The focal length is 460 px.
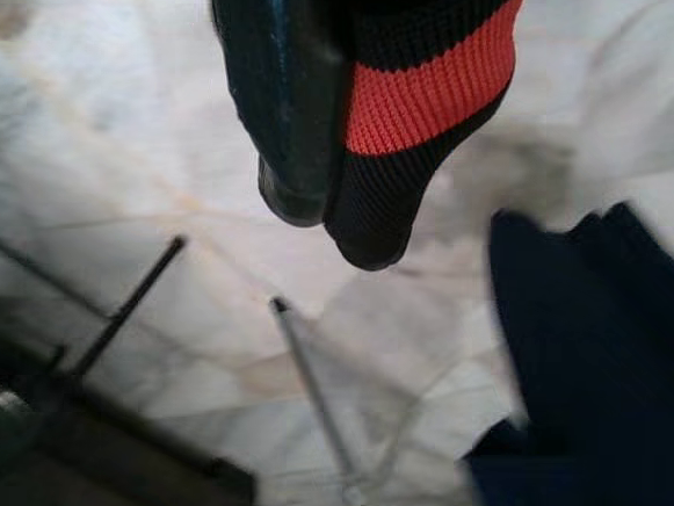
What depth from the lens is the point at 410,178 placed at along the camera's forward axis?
0.211 feet

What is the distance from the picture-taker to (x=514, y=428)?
1.292 ft

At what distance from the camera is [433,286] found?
0.857 m

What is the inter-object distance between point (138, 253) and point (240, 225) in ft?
0.672

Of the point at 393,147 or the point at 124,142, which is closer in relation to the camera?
the point at 393,147

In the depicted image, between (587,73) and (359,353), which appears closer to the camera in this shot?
(587,73)

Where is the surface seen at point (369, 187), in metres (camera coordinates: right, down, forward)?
(0.005, -0.009, 0.066)

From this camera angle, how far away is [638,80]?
669mm

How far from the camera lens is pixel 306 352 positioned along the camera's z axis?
947mm

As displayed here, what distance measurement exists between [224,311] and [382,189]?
0.875 metres

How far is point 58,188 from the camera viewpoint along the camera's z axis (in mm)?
804

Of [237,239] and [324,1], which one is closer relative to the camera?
[324,1]

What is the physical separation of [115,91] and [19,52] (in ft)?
0.468

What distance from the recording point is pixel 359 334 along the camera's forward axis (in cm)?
92.0

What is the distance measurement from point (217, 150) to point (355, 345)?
17.91 inches

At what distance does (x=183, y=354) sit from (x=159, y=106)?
0.503m

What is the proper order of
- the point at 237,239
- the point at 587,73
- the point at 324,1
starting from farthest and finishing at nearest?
the point at 237,239 > the point at 587,73 > the point at 324,1

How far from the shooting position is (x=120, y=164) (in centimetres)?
77.5

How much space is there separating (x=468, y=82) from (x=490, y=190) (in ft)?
2.478

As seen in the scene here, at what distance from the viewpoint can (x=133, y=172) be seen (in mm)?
780

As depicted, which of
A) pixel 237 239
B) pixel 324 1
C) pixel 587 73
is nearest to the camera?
pixel 324 1

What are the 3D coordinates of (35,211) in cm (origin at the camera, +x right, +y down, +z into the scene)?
(-54.1, -7.4, 82.5)

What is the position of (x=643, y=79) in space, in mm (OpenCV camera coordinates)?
(429, -243, 668)
